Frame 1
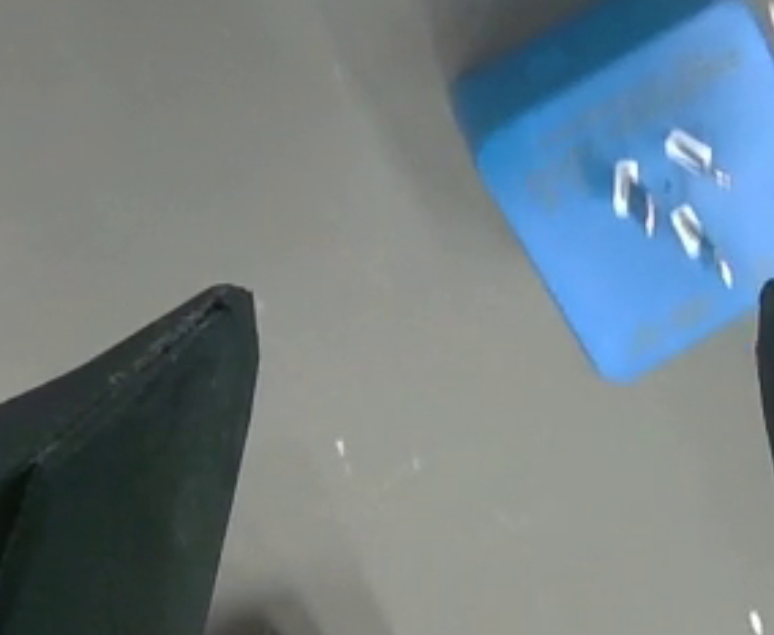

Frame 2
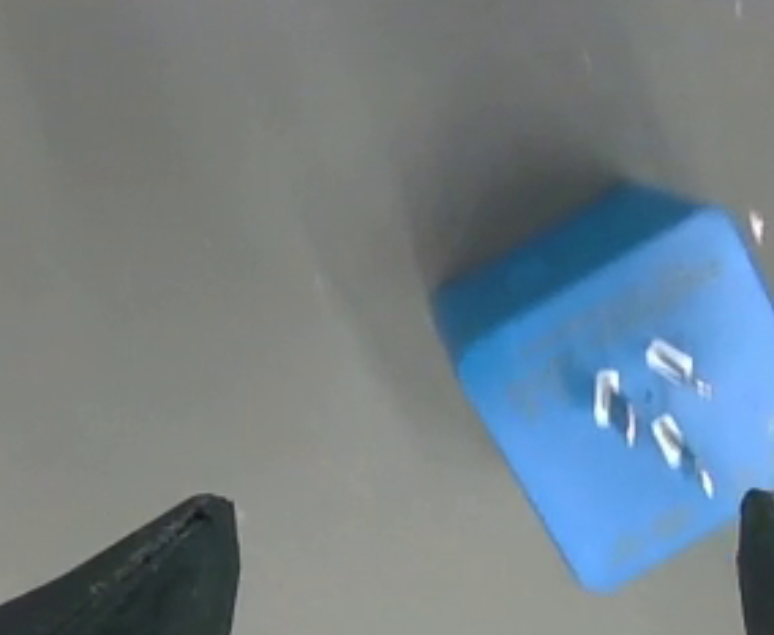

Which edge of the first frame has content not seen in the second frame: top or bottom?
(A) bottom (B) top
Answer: A
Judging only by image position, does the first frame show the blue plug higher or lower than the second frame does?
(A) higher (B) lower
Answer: A
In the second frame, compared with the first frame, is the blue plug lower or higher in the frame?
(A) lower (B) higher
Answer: A
